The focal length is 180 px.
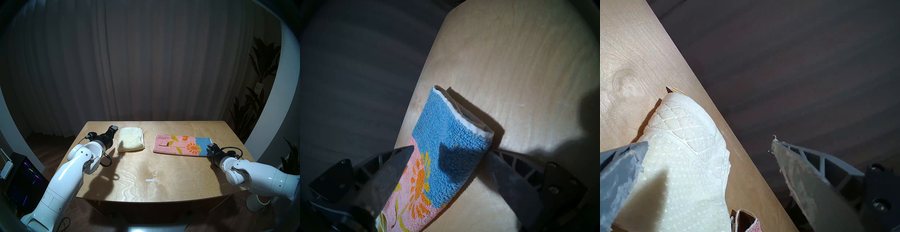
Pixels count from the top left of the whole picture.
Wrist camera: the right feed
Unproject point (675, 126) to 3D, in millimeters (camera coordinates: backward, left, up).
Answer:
(-208, 90, -14)

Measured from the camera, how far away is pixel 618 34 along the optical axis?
0.210 m

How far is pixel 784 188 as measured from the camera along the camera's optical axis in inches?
56.98

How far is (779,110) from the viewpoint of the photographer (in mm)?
1056

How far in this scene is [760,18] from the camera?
2.575 ft

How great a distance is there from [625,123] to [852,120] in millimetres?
1159

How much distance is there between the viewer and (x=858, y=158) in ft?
4.090

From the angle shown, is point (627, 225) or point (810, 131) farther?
point (810, 131)

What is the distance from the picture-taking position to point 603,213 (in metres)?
0.059

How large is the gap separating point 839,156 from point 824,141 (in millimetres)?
188

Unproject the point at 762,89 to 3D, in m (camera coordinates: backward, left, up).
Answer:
(-0.987, -0.077, 0.142)

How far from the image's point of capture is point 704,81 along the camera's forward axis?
3.203 ft

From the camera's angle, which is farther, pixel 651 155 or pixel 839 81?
pixel 839 81

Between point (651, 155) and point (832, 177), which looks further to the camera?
point (651, 155)

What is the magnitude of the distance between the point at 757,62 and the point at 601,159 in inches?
35.06

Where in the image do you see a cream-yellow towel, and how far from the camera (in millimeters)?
(685, 193), 191 millimeters

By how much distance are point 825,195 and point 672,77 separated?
12.18 inches

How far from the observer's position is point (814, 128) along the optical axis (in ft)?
3.656
